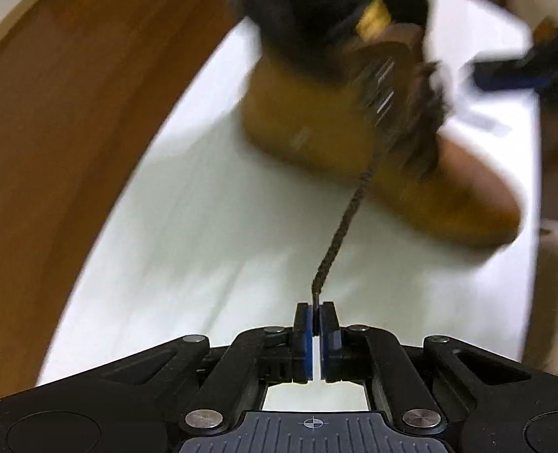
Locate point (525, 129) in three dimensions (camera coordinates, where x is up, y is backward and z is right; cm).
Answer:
(13.0, -40.1, 32.4)

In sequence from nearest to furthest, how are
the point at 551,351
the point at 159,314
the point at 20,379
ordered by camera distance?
the point at 159,314, the point at 551,351, the point at 20,379

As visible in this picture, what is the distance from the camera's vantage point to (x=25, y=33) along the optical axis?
1.253 meters

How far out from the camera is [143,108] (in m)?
1.161

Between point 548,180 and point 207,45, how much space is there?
152.1 centimetres

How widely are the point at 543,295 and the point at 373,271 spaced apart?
0.602 m

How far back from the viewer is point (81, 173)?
1063 mm

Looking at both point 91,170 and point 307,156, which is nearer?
point 307,156

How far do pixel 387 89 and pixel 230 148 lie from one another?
0.192 m

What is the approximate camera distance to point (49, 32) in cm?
126.0

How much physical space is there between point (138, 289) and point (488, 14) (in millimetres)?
655

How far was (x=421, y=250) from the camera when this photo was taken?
324mm

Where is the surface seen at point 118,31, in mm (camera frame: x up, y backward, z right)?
(797, -1281, -680)

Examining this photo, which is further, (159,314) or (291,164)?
(291,164)

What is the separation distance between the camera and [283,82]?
0.797 feet

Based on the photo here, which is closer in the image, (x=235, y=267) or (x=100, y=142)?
(x=235, y=267)

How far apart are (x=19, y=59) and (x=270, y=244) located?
1618 mm

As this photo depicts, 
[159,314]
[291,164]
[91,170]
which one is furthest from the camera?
[91,170]

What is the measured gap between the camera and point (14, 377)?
83.2 centimetres

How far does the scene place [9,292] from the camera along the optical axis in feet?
2.995

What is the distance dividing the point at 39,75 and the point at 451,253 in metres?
1.555

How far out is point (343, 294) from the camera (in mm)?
306

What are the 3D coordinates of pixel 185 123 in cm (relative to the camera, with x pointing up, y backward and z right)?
(10.2, -35.4, -9.5)
